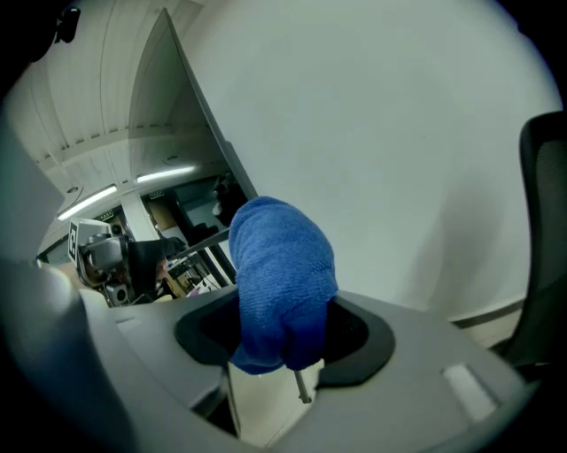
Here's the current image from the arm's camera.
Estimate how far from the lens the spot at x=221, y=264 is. 591 millimeters
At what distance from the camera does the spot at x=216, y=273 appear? 718 millimeters
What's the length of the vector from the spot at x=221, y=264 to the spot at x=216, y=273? 192 millimeters
